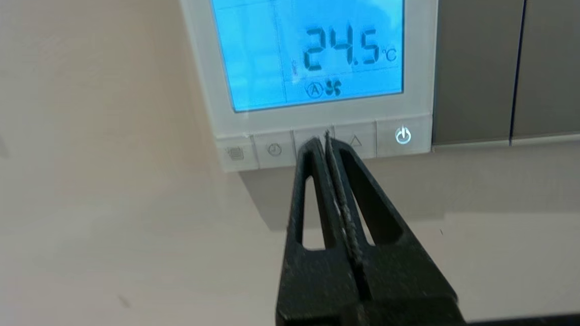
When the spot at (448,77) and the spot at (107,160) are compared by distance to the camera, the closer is the spot at (448,77).
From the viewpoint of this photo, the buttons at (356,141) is 125 mm away.
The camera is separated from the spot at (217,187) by 156 mm.
